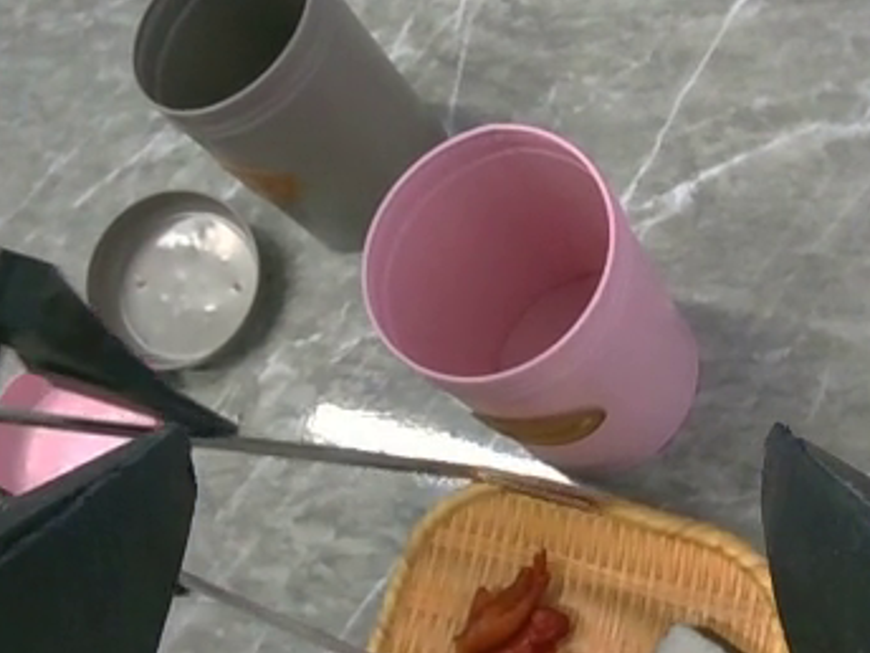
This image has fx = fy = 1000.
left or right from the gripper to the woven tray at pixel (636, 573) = right
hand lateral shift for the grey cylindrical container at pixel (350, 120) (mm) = left by 77
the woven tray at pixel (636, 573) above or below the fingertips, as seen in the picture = below
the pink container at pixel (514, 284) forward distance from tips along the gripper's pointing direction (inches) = 10.2
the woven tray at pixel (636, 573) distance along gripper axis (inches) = 4.9
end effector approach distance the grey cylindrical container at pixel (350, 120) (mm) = 320
